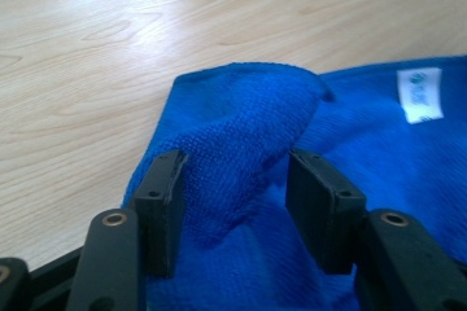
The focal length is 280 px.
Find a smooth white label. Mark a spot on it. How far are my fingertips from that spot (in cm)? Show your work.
Where the fingertips would meet: pixel (230, 174), depth ≈ 11.4 cm
Smooth white label: pixel (419, 95), depth ≈ 18.7 cm
Forward = object depth − fingertip depth = 18.7 − 11.4 = 7.3 cm
Right of the fingertips ≈ 13.3 cm
Down from the fingertips ≈ -4.8 cm
Straight-line distance = √(forward² + right² + down²) = √(7.3² + 13.3² + (-4.8)²) = 15.9 cm
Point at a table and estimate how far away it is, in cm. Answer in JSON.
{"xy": [48, 83], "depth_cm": 15.7}
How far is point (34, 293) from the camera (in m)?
0.060
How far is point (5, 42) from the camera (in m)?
0.169
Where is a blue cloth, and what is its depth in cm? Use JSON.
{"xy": [243, 130], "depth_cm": 11.7}
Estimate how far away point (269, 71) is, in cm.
15.5
